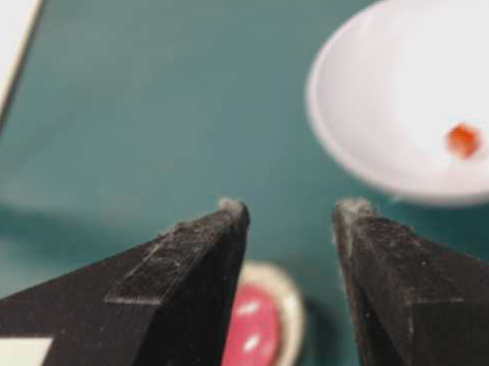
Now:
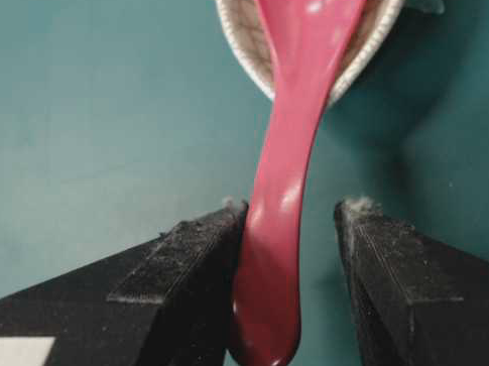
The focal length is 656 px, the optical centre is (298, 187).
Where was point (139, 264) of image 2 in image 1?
on the gripper
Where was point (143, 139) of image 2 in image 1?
out of view
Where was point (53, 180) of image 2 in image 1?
out of view
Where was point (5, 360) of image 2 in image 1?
on the gripper
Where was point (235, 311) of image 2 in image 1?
moved
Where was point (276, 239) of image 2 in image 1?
out of view
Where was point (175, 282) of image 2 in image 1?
on the gripper
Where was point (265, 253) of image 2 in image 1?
out of view
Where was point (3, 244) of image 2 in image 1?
out of view
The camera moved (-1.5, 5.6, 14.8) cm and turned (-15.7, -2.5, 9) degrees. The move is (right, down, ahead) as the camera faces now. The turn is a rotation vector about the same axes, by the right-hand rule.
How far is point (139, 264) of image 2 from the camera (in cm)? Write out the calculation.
Same point in image 1: it moves with the camera, so can't triangulate
Depth by eye: about 10.4 cm
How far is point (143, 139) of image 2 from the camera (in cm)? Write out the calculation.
Same point in image 1: out of view, so can't triangulate
Depth by eye: about 22.3 cm
